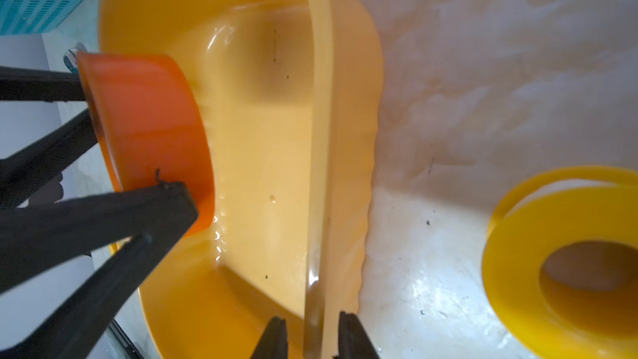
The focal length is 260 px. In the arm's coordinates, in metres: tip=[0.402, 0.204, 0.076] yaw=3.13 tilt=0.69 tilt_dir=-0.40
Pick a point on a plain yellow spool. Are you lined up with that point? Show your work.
Plain yellow spool: pixel (604, 275)
Where the gripper would land, going straight down: (315, 332)
Offset right in the image ≈ 0.079 m
Offset up in the image ≈ 0.022 m
Image right, in the arm's axes = (cos(yaw), sin(yaw)) = (cos(3.13), sin(3.13)) = (-1.000, 0.012)
Image up, in the arm's axes = (-sin(yaw), cos(yaw)) = (-0.012, -1.000)
Move = offset right · image right + offset up · image up = 0.079 · (-1.000, 0.012) + 0.022 · (-0.012, -1.000) = (-0.079, -0.021) m
New position = tip + move = (0.402, 0.204) + (-0.079, -0.021) = (0.323, 0.183) m
Distance to move = √((-0.079)² + (-0.021)²) = 0.082 m
Lined up (within 0.02 m)? 0.082 ≥ 0.02, so no
